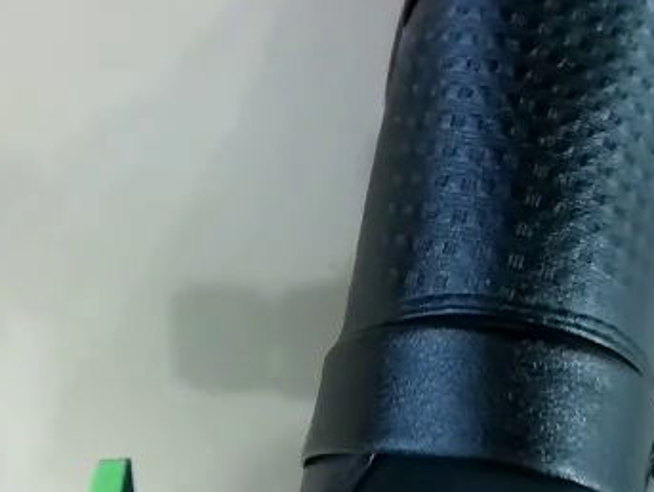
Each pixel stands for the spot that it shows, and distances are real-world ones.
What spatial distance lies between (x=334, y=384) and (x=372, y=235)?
0.031 m

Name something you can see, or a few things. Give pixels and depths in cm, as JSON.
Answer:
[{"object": "shoe", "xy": [546, 210], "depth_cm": 11.9}]

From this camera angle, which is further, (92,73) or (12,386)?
(12,386)

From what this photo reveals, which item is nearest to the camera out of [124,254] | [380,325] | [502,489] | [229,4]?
[502,489]

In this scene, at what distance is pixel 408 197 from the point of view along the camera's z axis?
0.429 ft

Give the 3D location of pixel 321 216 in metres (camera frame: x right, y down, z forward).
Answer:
(-0.001, -0.008, 0.187)

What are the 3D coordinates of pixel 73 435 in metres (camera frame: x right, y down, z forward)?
(-0.083, 0.063, 0.213)

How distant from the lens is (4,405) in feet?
0.694

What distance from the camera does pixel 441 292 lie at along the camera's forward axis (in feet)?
0.395

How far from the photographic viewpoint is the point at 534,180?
121 mm

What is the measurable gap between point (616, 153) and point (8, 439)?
207 mm

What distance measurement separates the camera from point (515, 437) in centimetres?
10.4

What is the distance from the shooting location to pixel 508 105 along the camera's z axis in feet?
0.411

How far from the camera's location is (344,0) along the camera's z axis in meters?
0.170

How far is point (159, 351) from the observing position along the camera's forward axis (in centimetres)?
20.2

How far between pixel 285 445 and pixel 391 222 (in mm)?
104

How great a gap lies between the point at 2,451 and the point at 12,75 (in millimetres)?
130

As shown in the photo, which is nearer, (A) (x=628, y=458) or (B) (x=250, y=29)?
(A) (x=628, y=458)
